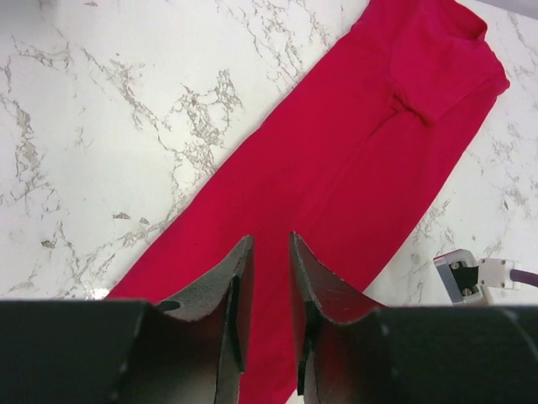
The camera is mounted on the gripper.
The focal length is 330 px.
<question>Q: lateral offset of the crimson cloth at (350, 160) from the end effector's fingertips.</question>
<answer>3.5 in right or so.</answer>
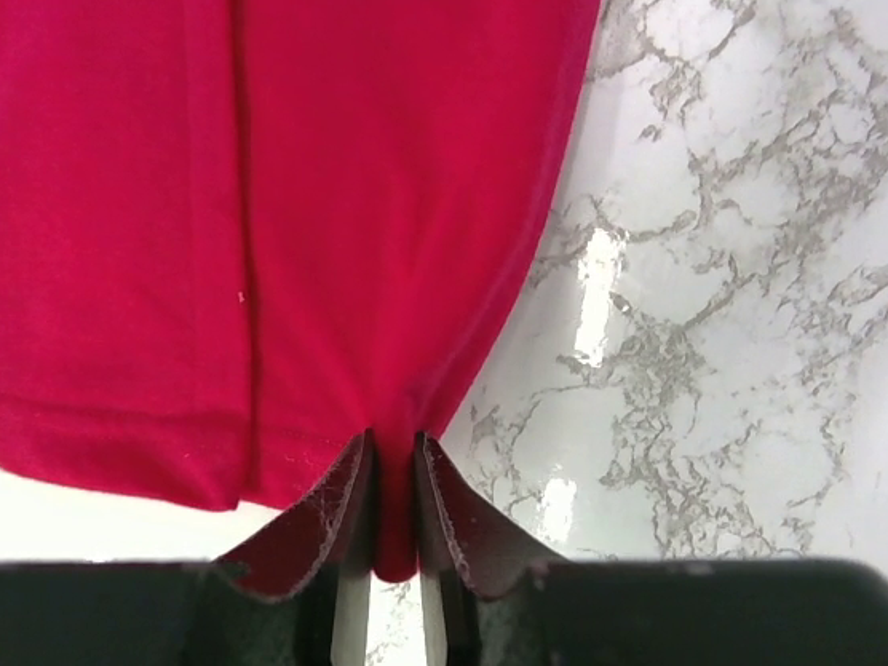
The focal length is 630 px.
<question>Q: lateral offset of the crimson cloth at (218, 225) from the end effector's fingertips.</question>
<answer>1.7 in left or so.</answer>
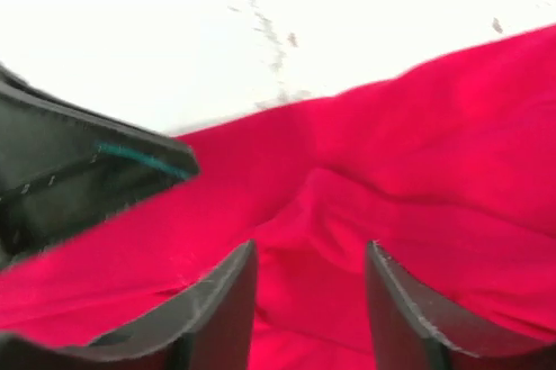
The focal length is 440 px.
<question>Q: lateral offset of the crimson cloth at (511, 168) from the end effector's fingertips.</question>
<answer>4.0 in right or so.</answer>
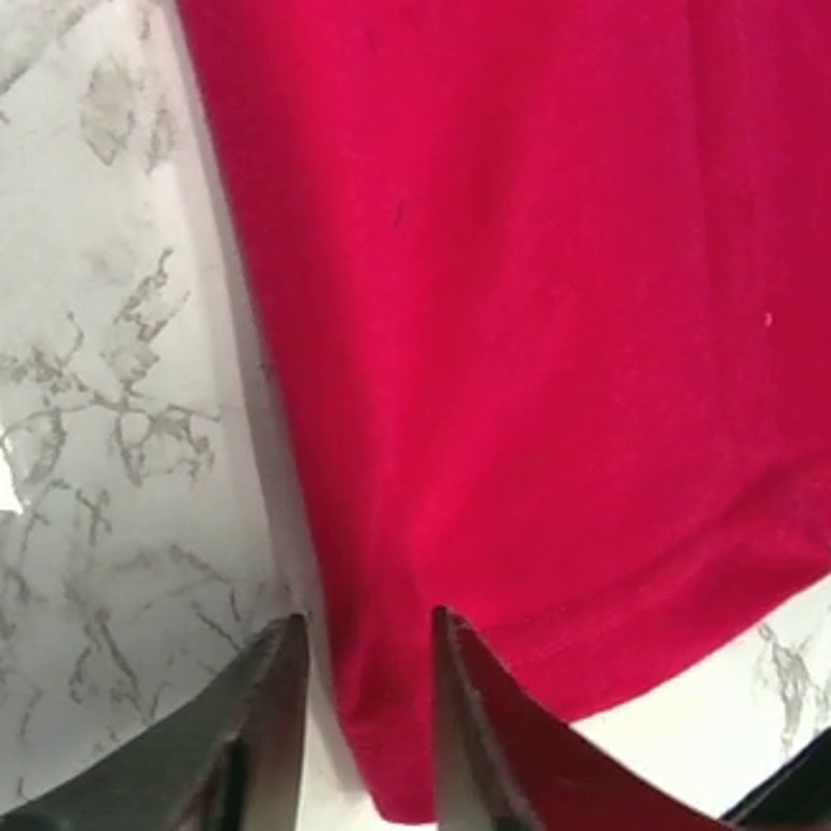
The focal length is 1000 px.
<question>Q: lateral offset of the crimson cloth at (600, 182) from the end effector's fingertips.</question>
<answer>1.7 in right or so.</answer>
